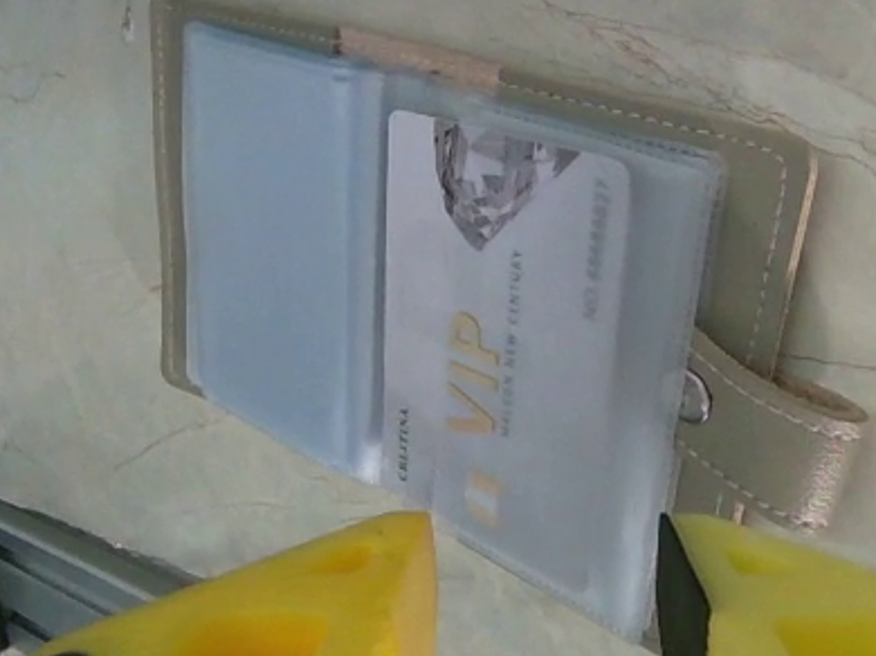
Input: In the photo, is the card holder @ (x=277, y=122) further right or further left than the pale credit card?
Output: left
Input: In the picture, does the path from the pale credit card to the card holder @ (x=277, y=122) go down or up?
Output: up
